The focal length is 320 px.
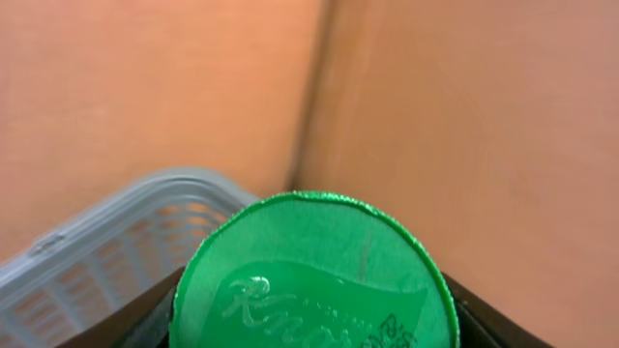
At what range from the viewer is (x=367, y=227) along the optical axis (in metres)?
0.08

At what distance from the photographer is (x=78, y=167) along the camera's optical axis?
36.1 centimetres

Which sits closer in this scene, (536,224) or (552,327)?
(536,224)

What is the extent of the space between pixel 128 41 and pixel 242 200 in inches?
8.24

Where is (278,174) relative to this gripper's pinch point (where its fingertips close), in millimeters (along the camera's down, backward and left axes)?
(-35, -636, 74)

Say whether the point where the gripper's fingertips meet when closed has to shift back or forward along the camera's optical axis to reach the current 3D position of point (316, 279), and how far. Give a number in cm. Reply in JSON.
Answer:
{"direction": "back", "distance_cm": 2.0}

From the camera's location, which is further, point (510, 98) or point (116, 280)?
point (510, 98)

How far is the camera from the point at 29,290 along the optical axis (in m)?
0.27

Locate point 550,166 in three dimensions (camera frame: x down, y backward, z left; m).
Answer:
(-0.011, -0.422, -0.326)

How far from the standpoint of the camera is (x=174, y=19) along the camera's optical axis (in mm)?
358

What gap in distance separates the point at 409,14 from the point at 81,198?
0.51 m

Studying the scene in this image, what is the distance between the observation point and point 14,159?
0.31 metres

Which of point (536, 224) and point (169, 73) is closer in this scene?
point (169, 73)

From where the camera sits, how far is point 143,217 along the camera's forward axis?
13.15 inches

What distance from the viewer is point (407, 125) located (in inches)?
21.41

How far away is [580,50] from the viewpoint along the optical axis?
14.16 inches

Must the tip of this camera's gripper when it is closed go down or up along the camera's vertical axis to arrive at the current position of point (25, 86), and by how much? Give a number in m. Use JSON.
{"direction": "up", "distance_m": 0.115}

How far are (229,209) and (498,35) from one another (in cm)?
40.5

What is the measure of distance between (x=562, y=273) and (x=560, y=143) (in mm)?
212

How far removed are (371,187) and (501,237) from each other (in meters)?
0.25

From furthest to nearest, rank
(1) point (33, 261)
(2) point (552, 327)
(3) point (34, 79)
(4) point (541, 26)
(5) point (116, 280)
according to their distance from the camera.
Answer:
(2) point (552, 327) > (4) point (541, 26) > (5) point (116, 280) > (3) point (34, 79) > (1) point (33, 261)

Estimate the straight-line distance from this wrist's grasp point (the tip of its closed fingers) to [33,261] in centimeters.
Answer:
28.3

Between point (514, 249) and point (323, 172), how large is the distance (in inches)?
16.00

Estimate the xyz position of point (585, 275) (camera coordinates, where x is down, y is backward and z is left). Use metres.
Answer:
(0.148, -0.455, -0.403)

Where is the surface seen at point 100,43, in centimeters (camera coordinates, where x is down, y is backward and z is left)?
(-13.3, -31.4, 21.2)

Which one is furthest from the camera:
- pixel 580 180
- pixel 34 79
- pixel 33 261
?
pixel 580 180

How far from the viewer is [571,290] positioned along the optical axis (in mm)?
478
